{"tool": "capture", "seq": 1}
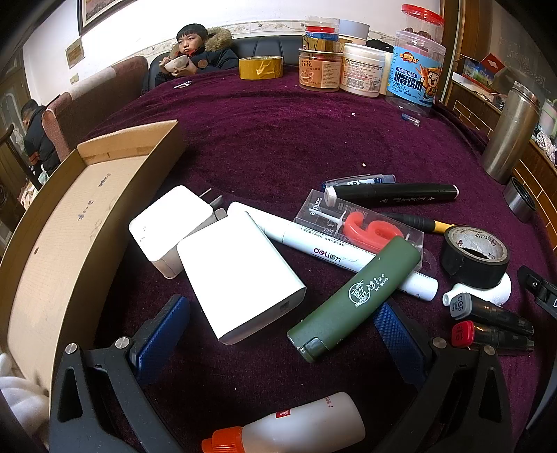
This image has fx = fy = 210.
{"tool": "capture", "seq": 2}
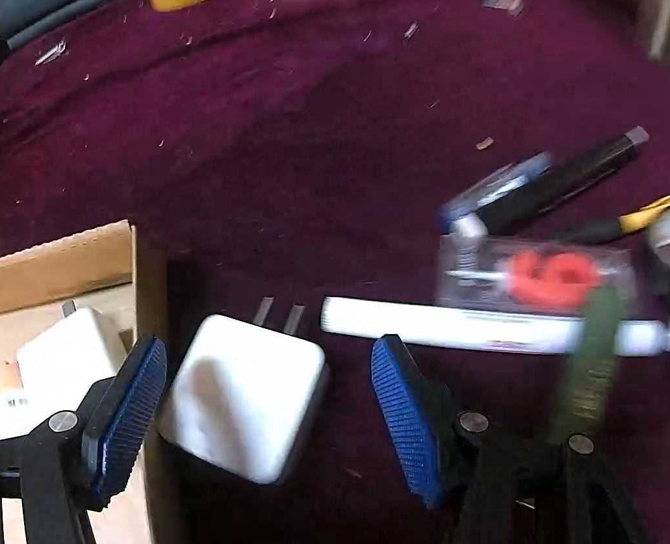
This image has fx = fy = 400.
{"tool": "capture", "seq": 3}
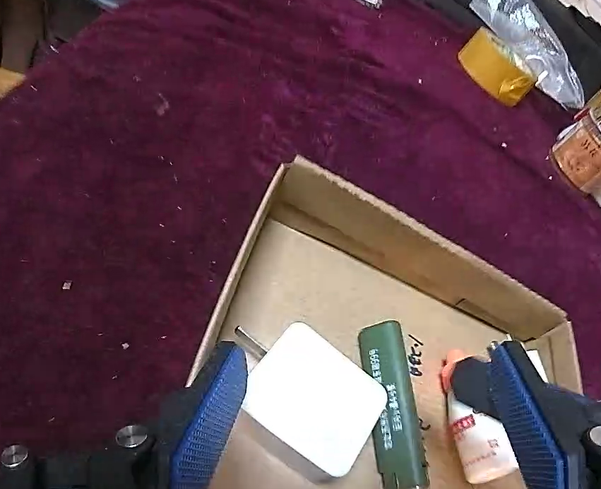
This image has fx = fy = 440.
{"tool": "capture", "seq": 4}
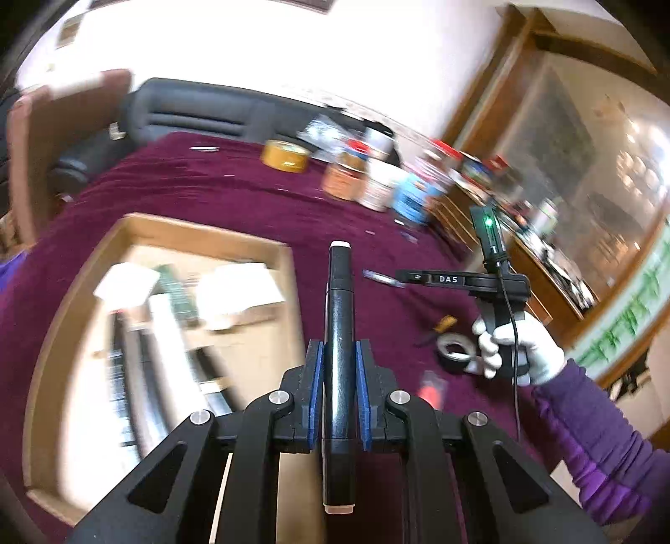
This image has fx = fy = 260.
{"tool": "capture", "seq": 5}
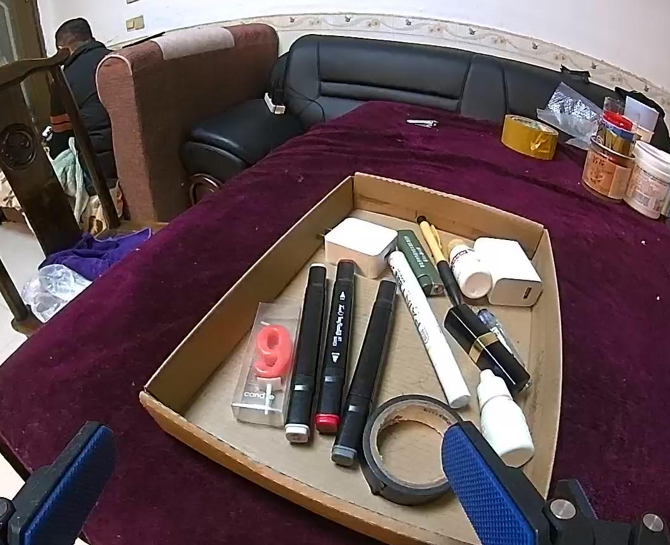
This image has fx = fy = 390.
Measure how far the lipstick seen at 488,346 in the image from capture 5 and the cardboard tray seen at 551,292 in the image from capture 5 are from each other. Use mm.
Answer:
81
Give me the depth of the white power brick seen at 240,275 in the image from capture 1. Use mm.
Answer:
95
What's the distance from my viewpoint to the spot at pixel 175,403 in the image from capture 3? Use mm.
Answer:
90
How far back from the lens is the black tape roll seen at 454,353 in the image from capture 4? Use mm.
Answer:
312
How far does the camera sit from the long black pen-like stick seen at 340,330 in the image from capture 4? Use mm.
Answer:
123
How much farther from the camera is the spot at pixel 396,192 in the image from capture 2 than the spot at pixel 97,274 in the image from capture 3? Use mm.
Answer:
25
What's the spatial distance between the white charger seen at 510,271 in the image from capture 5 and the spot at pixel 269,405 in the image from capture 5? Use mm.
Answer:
209
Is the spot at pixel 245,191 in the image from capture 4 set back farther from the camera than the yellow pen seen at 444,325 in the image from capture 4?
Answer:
Yep.
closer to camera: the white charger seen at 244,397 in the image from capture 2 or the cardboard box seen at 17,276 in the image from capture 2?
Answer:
white charger
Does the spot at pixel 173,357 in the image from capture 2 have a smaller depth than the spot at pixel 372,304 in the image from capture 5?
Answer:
Yep.
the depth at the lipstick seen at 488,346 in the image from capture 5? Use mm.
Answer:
235
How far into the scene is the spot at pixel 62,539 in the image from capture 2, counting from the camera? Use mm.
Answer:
41
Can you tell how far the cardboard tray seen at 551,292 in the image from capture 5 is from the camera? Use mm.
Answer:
265
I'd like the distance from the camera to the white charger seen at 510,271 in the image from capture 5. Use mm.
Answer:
287
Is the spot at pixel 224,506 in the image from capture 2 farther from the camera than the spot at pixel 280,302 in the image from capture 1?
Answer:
Yep.
